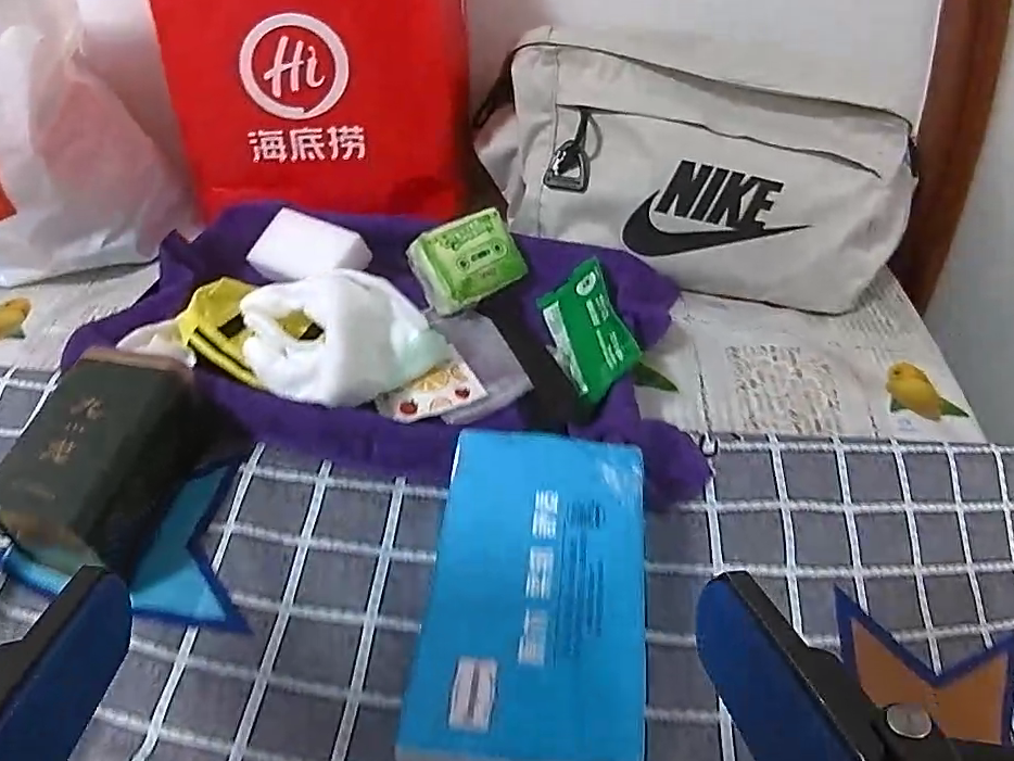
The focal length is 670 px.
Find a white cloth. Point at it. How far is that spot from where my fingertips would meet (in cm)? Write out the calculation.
Where the fingertips would meet: at (420, 565), depth ≈ 12.9 cm
White cloth: at (374, 345), depth ≈ 38.1 cm
Ahead = object depth - fingertip depth = 38.1 - 12.9 = 25.2 cm
Right of the fingertips ≈ -2.4 cm
Down from the fingertips ≈ -5.7 cm
Total distance = sqrt(ahead^2 + right^2 + down^2) = sqrt(25.2^2 + (-2.4)^2 + (-5.7)^2) = 25.9 cm
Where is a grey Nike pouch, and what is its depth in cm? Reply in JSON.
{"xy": [747, 169], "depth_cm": 42.2}
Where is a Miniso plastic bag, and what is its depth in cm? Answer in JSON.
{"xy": [41, 179], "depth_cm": 44.7}
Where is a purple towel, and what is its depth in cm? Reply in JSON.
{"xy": [360, 439], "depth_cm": 35.5}
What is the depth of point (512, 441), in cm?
30.5
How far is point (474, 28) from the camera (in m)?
0.53
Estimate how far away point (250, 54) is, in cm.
44.8
